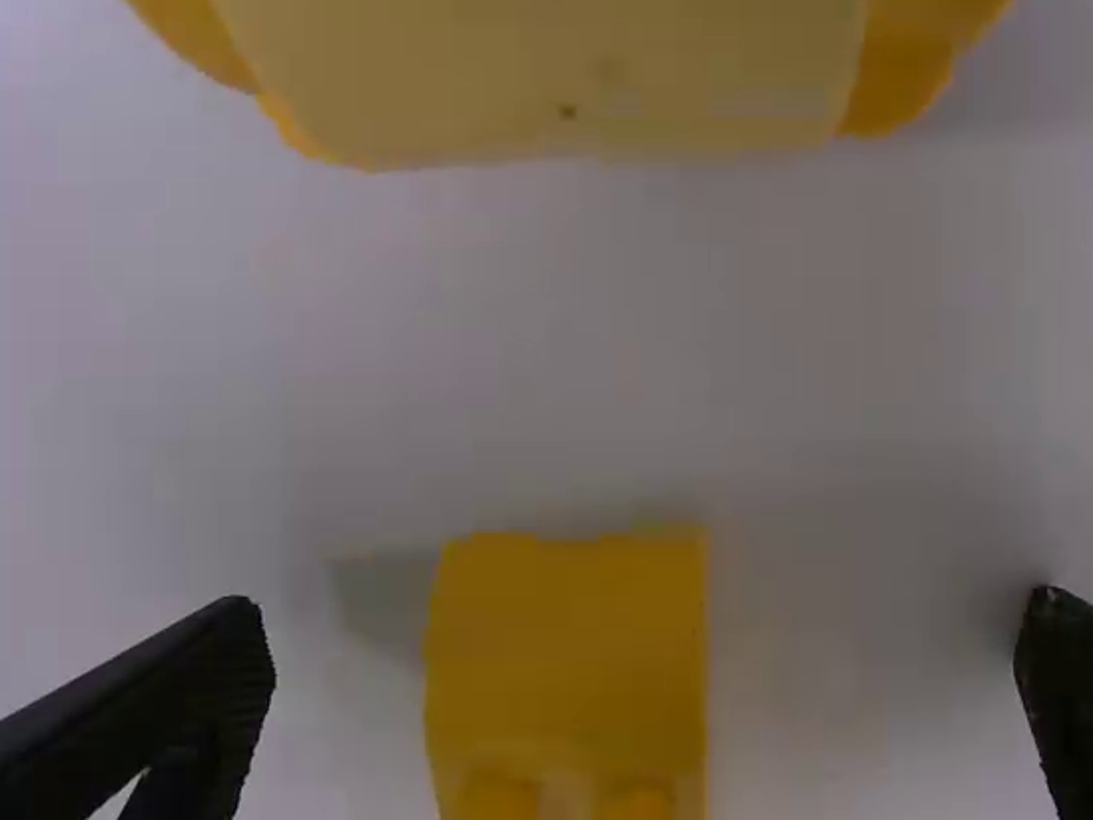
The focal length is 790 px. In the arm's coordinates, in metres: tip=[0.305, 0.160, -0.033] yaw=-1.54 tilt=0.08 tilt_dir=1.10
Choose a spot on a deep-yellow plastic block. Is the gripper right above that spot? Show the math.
Deep-yellow plastic block: at (567, 671)
Spot straight below the gripper: (640, 637)
Gap right in the picture ≈ -0.007 m
Gap up in the picture ≈ 0.007 m (as if seen from straight overhead; perspective puts the point's pixel below the landing spot)
Picture right, in the arm's axes = (cos(yaw), sin(yaw)) = (cos(-1.54), sin(-1.54)) = (0.031, -1.000)
Picture up, in the arm's axes = (-sin(yaw), cos(yaw)) = (1.000, 0.031)
Move = gap right × picture right + gap up × picture up = -0.007 × (0.031, -1.000) + 0.007 × (1.000, 0.031) = (0.007, 0.007) m
New position = tip + move = (0.305, 0.160) + (0.007, 0.007) = (0.312, 0.167) m
Length of the move = √(0.007² + 0.007²) = 0.010 m
Lined up (within 0.02 m)? 0.010 < 0.02, so yes
